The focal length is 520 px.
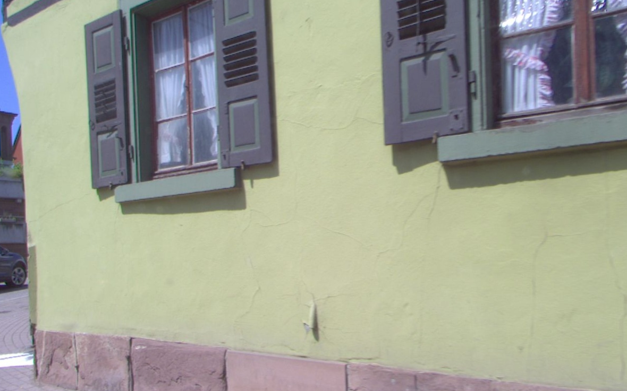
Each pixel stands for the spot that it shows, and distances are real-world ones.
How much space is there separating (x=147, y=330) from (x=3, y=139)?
125 feet

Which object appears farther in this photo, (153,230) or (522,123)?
(153,230)

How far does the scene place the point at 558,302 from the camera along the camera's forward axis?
248cm

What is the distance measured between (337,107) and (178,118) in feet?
5.41

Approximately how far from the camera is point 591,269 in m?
2.43

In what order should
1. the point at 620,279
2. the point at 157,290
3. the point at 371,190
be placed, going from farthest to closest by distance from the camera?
1. the point at 157,290
2. the point at 371,190
3. the point at 620,279

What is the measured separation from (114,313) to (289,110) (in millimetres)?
2388

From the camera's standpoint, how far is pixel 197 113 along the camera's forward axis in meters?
4.29

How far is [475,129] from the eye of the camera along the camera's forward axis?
9.05 feet

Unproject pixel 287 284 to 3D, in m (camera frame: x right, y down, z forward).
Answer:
(-0.17, 0.58, 3.47)

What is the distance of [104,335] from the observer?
4541mm

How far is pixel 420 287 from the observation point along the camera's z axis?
2.91 meters

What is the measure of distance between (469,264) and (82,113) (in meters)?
3.71

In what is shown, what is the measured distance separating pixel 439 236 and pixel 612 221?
2.78ft

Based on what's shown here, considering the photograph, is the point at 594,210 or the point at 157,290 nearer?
the point at 594,210

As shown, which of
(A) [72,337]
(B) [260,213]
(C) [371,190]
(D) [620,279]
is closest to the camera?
(D) [620,279]

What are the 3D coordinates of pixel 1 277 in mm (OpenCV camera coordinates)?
(-9278, 2384, 15700)

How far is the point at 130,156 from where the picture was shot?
14.5ft

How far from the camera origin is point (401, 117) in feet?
9.53

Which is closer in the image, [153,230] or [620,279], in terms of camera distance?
[620,279]

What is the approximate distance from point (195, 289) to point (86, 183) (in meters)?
1.62

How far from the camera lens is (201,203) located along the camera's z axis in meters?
3.95

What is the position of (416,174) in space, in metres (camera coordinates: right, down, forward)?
(0.58, -0.11, 2.96)
